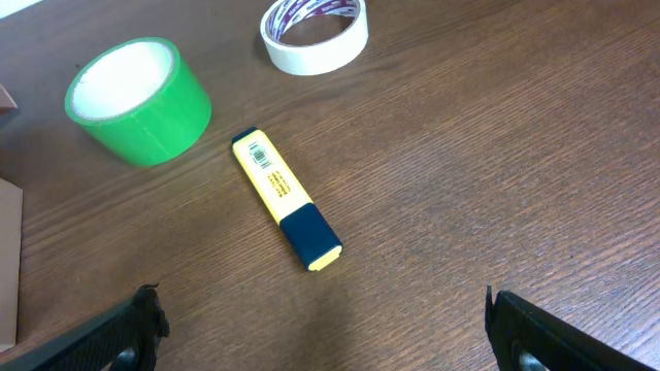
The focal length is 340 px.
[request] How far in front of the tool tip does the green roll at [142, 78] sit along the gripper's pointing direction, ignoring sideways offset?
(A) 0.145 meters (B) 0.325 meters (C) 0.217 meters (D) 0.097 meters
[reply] (C) 0.217 meters
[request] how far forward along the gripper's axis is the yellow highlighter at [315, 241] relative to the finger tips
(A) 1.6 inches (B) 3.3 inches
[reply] (B) 3.3 inches
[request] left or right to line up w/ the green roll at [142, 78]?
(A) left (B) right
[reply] (A) left
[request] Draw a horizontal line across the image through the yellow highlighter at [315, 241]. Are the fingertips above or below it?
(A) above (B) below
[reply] (B) below
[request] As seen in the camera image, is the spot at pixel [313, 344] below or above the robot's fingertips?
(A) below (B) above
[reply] (A) below
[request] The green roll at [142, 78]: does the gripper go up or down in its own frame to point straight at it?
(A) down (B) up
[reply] (B) up
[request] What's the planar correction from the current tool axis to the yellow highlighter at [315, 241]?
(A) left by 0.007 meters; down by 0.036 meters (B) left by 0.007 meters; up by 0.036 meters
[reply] (A) left by 0.007 meters; down by 0.036 meters
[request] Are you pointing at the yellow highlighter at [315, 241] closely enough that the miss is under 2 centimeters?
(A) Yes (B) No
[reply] (B) No
